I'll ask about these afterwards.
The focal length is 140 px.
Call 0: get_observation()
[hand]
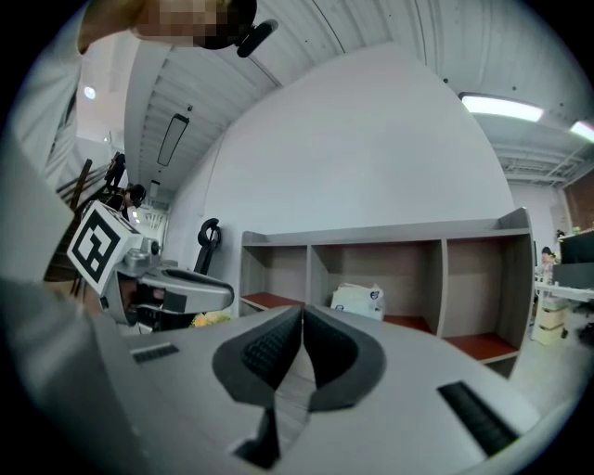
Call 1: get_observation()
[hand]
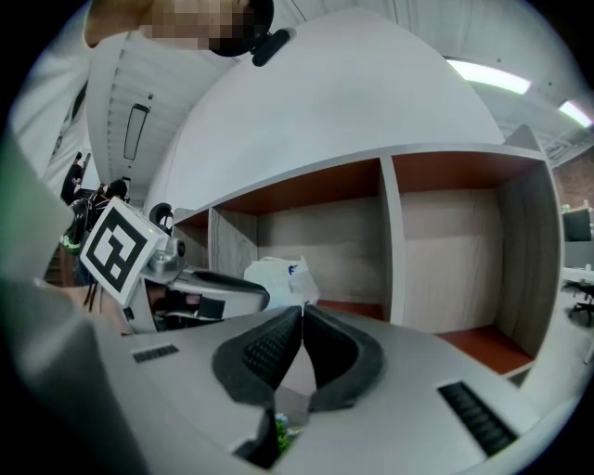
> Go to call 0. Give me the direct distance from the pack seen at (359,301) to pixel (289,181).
57cm.
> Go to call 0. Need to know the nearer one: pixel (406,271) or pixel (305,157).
Pixel (406,271).
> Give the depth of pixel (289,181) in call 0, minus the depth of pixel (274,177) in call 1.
46cm.
